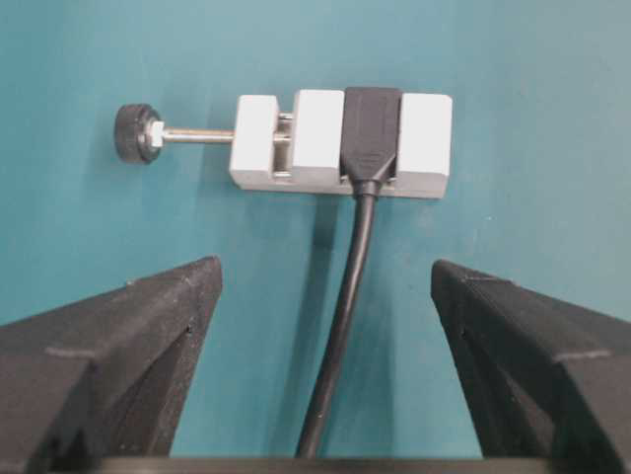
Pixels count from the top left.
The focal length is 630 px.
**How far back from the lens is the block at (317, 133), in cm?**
18.0cm

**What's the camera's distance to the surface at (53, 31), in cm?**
23.0cm

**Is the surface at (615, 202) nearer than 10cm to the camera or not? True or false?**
false

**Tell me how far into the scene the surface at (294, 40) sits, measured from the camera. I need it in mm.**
218mm

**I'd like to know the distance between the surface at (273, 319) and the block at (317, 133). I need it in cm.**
5.8cm

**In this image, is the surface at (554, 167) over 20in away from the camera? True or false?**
false

